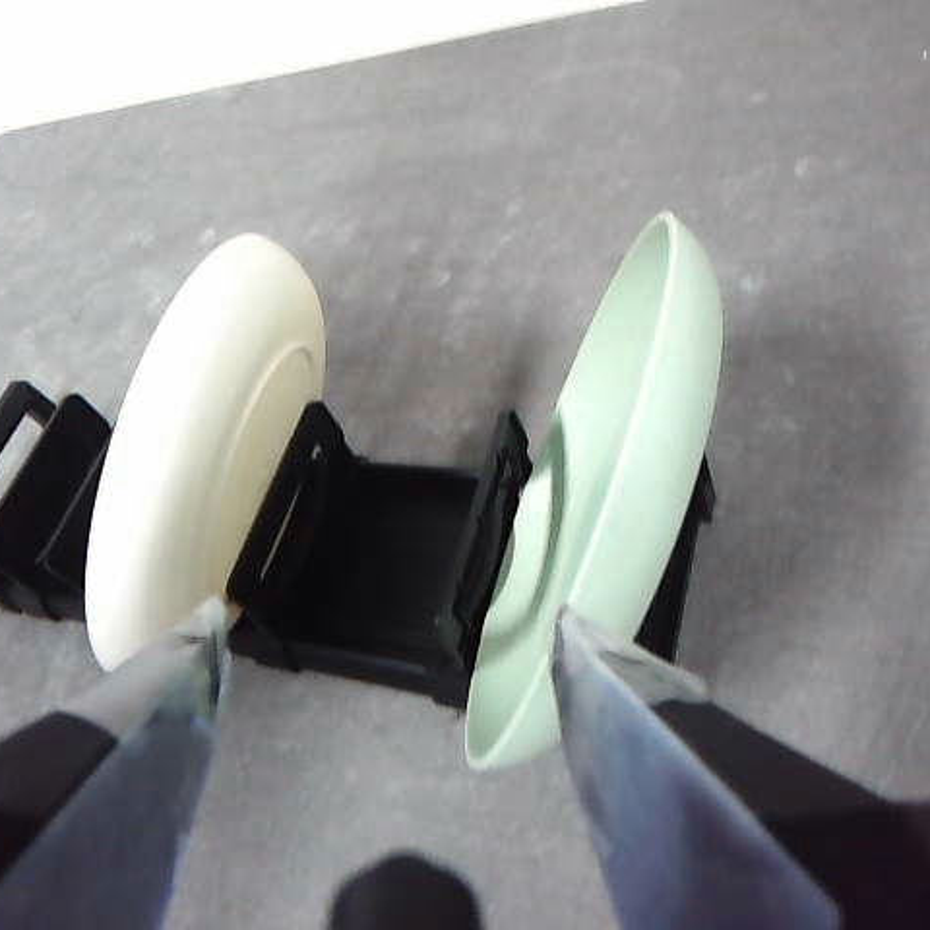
- How much farther forward along the gripper's pointing direction is the pale green plate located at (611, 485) than the fingertips in cm? Reply in plain English.
- Still 8.3 centimeters.
- Tell me the sideways distance I'd have to cover to line up with the pale green plate. Give it in cm. Reply in plain English.
- Roughly 5.5 centimeters to the right for the pale green plate.
